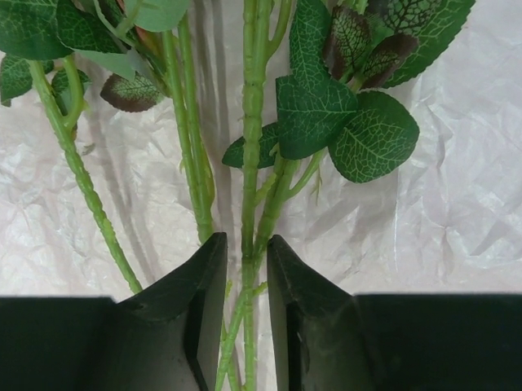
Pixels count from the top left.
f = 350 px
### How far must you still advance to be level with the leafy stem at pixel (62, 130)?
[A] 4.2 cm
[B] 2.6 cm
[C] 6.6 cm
[B]

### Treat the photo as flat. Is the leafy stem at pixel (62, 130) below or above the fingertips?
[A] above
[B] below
[A]

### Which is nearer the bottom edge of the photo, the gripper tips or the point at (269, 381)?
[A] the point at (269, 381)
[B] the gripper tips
[A]

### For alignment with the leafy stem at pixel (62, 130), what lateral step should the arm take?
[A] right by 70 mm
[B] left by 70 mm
[B]

